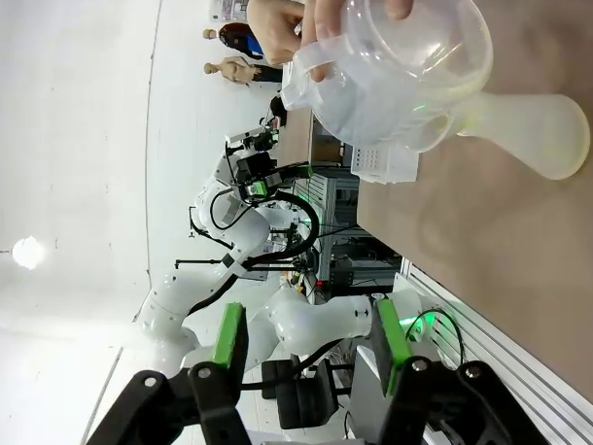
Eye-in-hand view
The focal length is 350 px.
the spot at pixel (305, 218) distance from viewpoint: 77 in
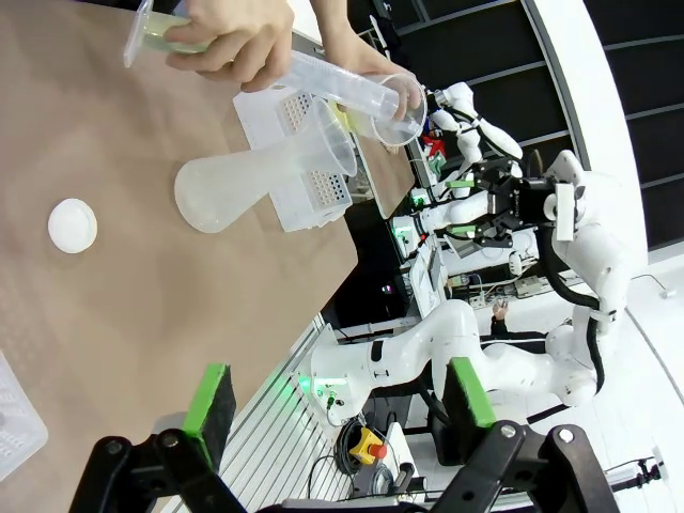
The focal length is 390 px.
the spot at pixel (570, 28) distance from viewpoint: 128 in
